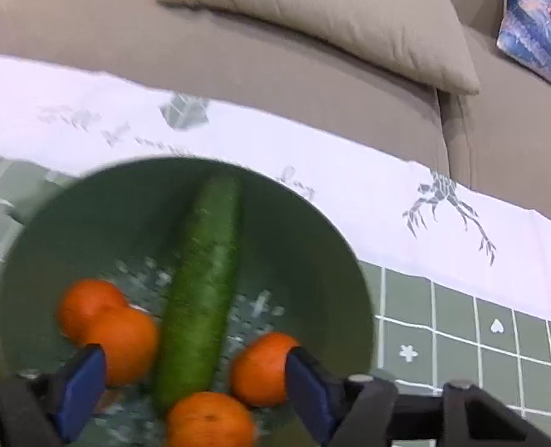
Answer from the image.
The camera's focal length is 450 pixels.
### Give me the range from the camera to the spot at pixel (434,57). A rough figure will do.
55 centimeters

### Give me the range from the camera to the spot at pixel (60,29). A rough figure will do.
51 centimeters

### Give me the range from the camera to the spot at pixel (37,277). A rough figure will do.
23 centimeters

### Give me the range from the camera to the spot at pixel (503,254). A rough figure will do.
44 centimeters

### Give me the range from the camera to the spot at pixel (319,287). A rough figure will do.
29 centimeters

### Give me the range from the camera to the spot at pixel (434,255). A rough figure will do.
40 centimeters

